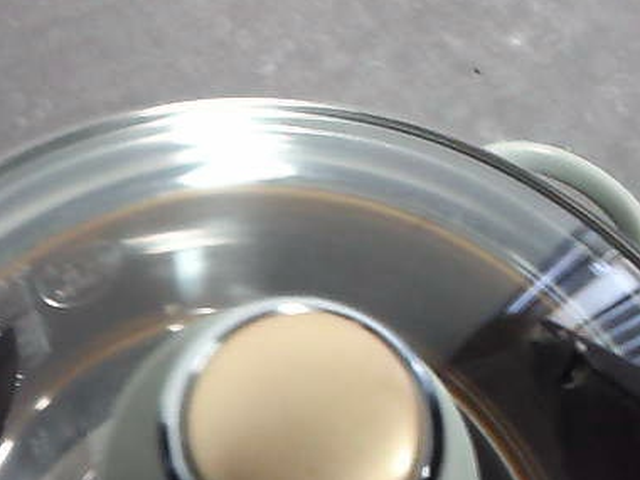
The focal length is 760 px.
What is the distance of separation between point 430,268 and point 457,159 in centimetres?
3.4

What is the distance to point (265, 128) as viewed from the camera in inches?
9.23

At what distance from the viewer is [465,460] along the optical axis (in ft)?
0.465

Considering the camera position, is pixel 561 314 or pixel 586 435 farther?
pixel 561 314

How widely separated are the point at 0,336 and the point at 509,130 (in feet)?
1.146

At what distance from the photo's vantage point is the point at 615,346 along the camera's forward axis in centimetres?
21.0

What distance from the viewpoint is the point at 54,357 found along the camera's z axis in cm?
23.2

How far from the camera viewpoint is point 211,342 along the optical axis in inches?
5.24

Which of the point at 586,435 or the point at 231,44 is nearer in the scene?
the point at 586,435

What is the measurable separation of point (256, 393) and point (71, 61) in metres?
0.342

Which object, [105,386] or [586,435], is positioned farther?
[105,386]

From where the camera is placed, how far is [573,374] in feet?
0.395

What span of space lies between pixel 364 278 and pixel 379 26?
0.265m

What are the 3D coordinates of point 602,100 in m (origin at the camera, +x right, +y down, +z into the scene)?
(0.161, -0.081, 0.445)

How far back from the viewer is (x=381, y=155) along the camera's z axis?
235mm

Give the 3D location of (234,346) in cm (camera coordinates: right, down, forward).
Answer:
(-1.5, 1.8, 13.2)

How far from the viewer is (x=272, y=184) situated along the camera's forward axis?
23.3 cm

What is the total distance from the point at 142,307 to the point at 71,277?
0.026m

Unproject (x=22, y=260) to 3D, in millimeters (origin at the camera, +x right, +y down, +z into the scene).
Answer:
(-83, 6, 211)

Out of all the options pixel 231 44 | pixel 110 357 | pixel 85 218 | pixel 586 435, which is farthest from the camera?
pixel 231 44

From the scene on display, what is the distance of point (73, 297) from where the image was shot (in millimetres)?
226

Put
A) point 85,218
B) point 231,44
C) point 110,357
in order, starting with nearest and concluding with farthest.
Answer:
point 85,218 < point 110,357 < point 231,44

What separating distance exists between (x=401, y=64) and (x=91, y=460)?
290 mm
